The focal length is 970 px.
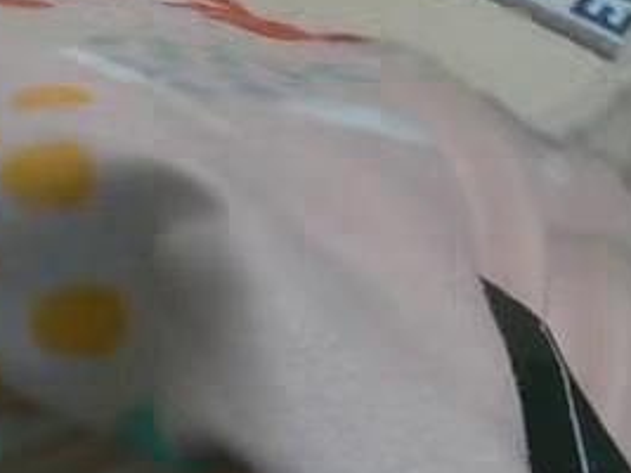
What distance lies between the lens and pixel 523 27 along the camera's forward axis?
606mm

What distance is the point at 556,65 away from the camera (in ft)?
1.919

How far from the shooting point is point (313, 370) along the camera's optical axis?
0.213 feet

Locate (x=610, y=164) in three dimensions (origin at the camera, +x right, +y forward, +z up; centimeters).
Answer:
(17.9, 58.1, 4.3)

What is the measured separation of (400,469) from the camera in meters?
0.063

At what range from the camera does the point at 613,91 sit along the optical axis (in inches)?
23.00

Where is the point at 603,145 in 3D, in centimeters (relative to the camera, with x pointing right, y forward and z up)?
(17.2, 57.3, 5.4)

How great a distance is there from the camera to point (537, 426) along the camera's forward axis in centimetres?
7.2

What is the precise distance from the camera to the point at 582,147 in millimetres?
553

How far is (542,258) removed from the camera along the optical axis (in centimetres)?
12.1

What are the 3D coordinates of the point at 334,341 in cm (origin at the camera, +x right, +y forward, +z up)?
(0.1, 6.6, -0.7)

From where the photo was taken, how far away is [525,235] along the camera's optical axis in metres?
0.123
